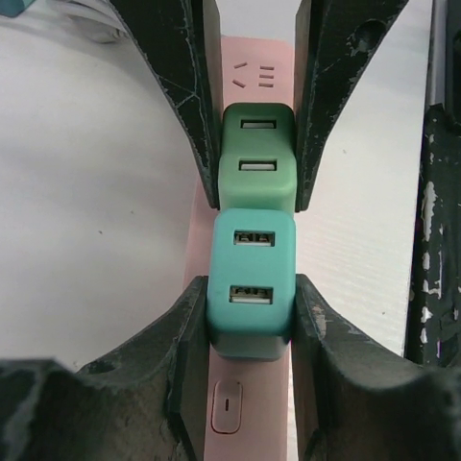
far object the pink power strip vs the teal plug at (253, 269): The pink power strip.
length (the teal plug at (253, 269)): 4.6 cm.
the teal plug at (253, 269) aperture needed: 2.5 cm.
